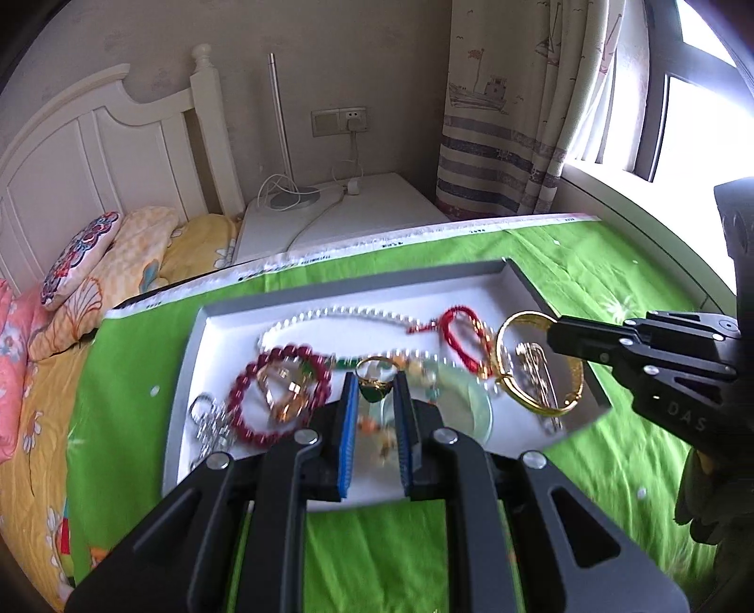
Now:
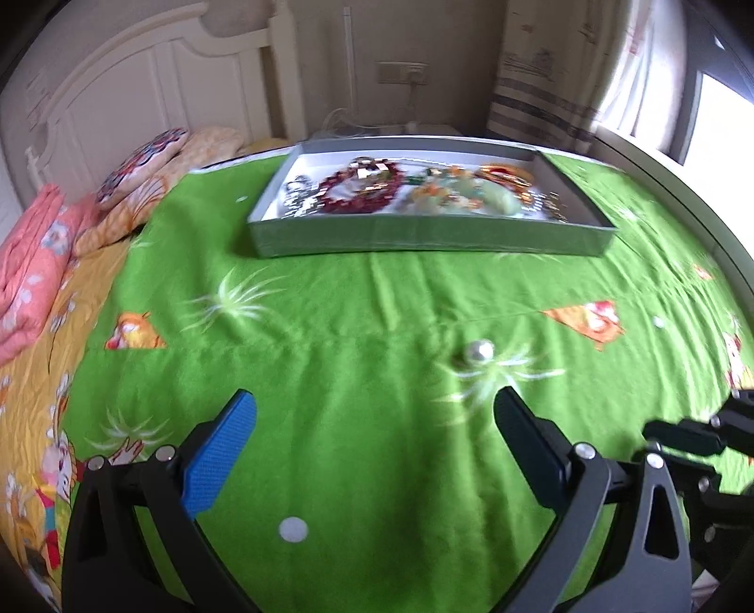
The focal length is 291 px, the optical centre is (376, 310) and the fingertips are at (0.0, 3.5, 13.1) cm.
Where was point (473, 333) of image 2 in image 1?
[423, 607]
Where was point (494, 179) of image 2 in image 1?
[453, 338]
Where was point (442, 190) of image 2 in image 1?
[380, 431]
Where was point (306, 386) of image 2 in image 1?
out of view
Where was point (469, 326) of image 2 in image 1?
[418, 601]
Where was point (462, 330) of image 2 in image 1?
[412, 606]
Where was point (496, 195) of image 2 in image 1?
[458, 384]
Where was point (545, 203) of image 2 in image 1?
[523, 370]
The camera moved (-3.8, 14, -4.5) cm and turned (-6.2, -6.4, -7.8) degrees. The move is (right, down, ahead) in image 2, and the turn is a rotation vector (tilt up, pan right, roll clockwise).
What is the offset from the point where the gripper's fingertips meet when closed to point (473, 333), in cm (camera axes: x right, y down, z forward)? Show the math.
In image 1: (423, 607)
Lens distortion: too large to triangulate
Depth by eye ~ 15.3 cm
Right of the camera ~ 5.4 cm
Down from the camera ~ 1.3 cm
From the fingertips = (right, down, depth) - fingertips = (5.4, 1.3, 15.3) - (0.0, 3.5, 13.1) = (5.4, -2.2, 2.2) cm
Between the fingers? no
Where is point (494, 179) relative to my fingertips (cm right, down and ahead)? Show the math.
In image 1: (453, 338)
Lens distortion: too large to triangulate
Depth by eye ~ 25.9 cm
Right of the camera ~ 12.1 cm
Down from the camera ~ -13.4 cm
From the fingertips = (right, down, depth) - fingertips = (12.1, -13.4, 25.9) - (0.0, 3.5, 13.1) = (12.1, -16.9, 12.8) cm
Between the fingers? no
